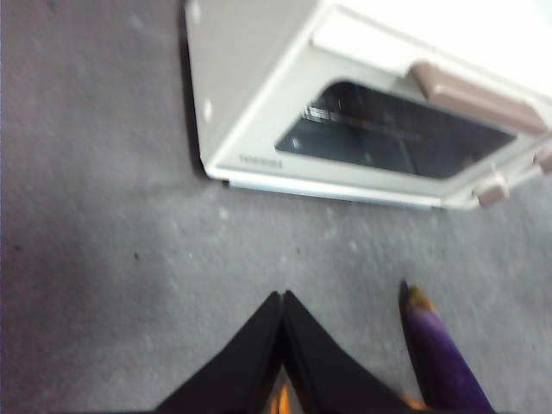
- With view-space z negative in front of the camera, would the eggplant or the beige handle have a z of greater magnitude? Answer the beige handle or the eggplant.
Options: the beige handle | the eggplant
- the eggplant
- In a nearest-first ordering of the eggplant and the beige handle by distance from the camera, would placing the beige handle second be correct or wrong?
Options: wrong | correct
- wrong
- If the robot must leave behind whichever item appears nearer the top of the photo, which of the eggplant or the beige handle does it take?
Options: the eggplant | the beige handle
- the eggplant
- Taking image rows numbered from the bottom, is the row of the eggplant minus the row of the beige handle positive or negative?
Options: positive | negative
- negative
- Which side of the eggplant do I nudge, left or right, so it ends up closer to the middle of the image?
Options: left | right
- right
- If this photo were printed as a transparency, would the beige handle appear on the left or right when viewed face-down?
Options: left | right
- left
